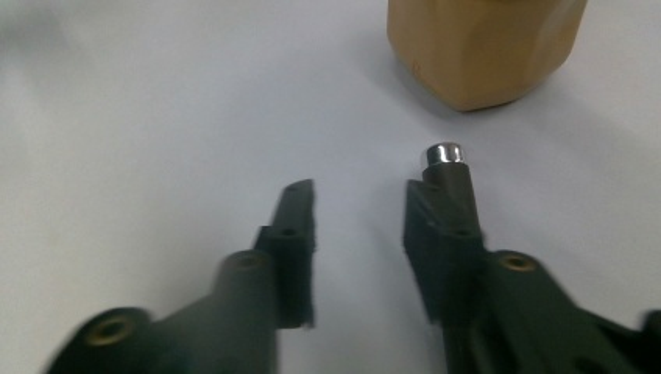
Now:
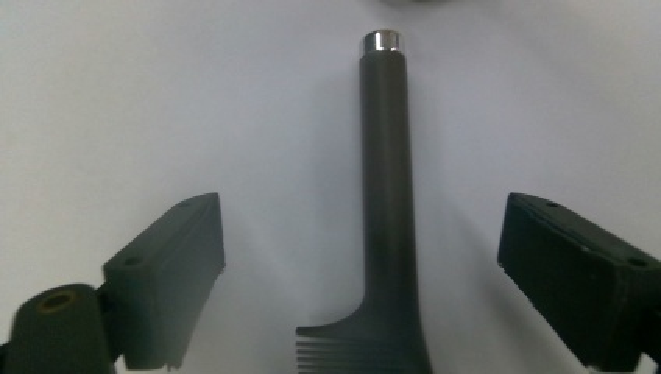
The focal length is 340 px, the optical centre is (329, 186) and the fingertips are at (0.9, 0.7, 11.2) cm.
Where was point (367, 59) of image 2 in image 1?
[432, 170]
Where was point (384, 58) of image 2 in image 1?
[449, 169]
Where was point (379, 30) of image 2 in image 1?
[441, 143]
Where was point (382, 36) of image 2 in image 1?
[446, 149]
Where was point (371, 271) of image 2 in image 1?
out of view
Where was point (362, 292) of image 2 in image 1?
out of view
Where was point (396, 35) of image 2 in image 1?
[458, 148]
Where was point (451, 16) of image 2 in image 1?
[504, 130]
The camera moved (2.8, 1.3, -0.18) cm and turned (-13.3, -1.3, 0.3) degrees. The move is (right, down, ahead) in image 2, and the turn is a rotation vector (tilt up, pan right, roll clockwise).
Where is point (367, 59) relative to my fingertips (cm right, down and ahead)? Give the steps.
Match in image 1: (432, 170)
Lens distortion: small
Without the rotation = (432, 170) rotated by (13.3, 1.3, -0.3) degrees = (444, 88)
Shift in x = 444 - 367 = 77 px
Pixels from centre = 444 - 329 = 115 px
Depth = (focal length * move right - pixels from centre * move ahead) / shift = (340 * 2.8 - 115 * (-0.18)) / 77 = (952 - (-20.7)) / 77 = 972.7 / 77 = 12.6 cm
Right of the camera = (x - centre x) * depth / focal length = (367 - 329) * 12.6 / 340 = 1.4 cm
Down from the camera = (y - centre y) * depth / focal length = (59 - 186) * 12.6 / 340 = -4.7 cm
From the fingertips = (right, down, depth) - fingertips = (1.4, -4.7, 12.6) - (0.9, 0.7, 11.2) = (0.5, -5.4, 1.4) cm
Is that point where the fingertips would close? no
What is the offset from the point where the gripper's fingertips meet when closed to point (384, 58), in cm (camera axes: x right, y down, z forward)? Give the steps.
Match in image 1: (449, 169)
Lens distortion: small
Without the rotation = (449, 169) rotated by (13.3, 1.3, -0.3) degrees = (463, 86)
Shift in x = 463 - 384 = 79 px
Pixels from centre = 463 - 329 = 134 px
Depth = (focal length * move right - pixels from centre * move ahead) / shift = (340 * 2.8 - 134 * (-0.18)) / 79 = (952 - (-24.12)) / 79 = 976.12 / 79 = 12.4 cm
Right of the camera = (x - centre x) * depth / focal length = (384 - 329) * 12.4 / 340 = 2.0 cm
Down from the camera = (y - centre y) * depth / focal length = (58 - 186) * 12.4 / 340 = -4.7 cm
From the fingertips = (right, down, depth) - fingertips = (2.0, -4.7, 12.4) - (0.9, 0.7, 11.2) = (1.1, -5.4, 1.2) cm
Is that point where the fingertips would close? no
